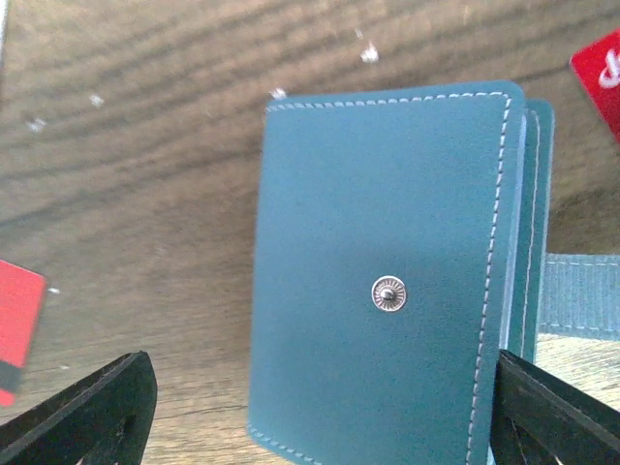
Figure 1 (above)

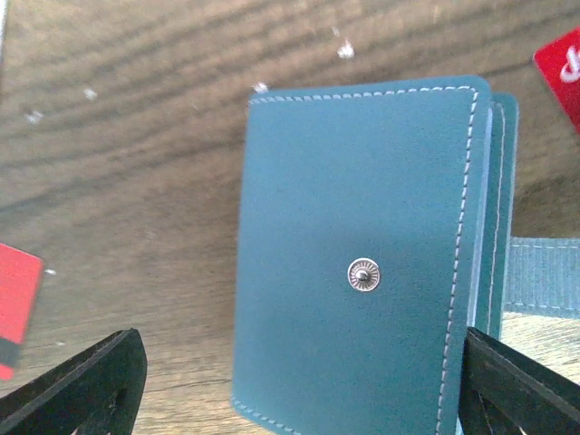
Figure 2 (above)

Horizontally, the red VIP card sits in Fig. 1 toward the left.
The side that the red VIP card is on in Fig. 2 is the left.
